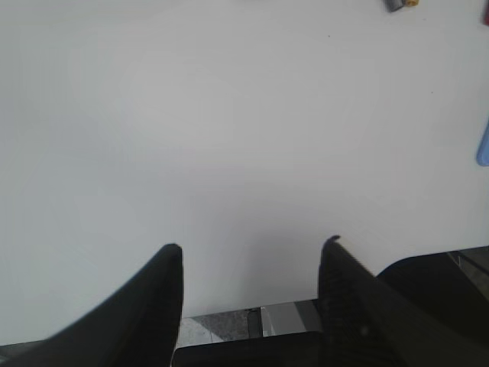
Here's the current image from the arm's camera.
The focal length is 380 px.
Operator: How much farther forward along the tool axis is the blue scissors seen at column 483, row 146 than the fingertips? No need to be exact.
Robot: The blue scissors seen at column 483, row 146: 0.21 meters.
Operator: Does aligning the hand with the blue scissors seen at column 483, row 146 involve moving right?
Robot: yep
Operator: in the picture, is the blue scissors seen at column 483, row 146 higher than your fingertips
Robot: Yep.
